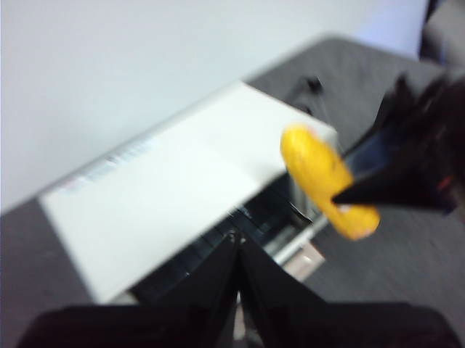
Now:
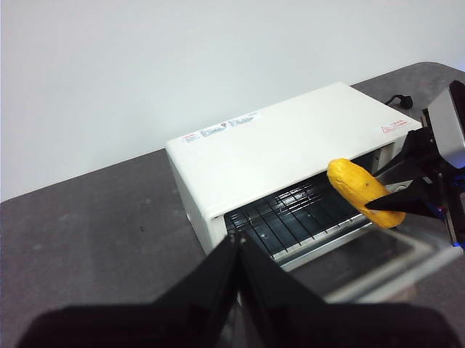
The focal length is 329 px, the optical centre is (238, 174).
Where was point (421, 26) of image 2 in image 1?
[316, 3]
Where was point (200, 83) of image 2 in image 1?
[88, 101]
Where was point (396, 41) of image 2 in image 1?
[294, 23]
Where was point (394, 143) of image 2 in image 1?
hidden
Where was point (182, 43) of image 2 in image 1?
[52, 59]
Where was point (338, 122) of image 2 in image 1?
[245, 138]
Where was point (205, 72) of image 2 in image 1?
[91, 88]
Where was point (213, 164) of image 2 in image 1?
[105, 221]
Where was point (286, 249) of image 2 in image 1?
hidden
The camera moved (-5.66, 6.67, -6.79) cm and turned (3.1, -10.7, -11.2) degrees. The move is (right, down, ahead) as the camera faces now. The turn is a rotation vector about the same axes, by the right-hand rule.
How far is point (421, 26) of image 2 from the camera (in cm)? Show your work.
Match in image 1: (316, 3)
Lens distortion: small
Without the rotation = (316, 3) rotated by (-3.1, 10.7, 11.2) degrees = (414, 39)
Parallax in y = 39 − 26 = 13 px
Pixels from centre = 39 − 174 = -135 px
Depth = (focal length × move down − pixels from centre × move ahead) / parallax = (329 × 6.67 − (-135) × (-6.79)) / 13 = (2194.43 − 916.65) / 13 = 1277.78 / 13 = 98.3 cm
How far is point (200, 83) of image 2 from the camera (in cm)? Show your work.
Match in image 1: (88, 101)
Lens distortion: small
Without the rotation = (88, 101) rotated by (-3.1, 10.7, 11.2) degrees = (172, 103)
Parallax in x = 172 − 200 = -28 px
Pixels from centre = 172 − 238 = -66 px
Depth = (focal length × move right − pixels from centre × move ahead) / parallax = (329 × (-5.66) − (-66) × (-6.79)) / (-28) = (-1862.14 − 448.14) / (-28) = -2310.28 / (-28) = 82.5 cm
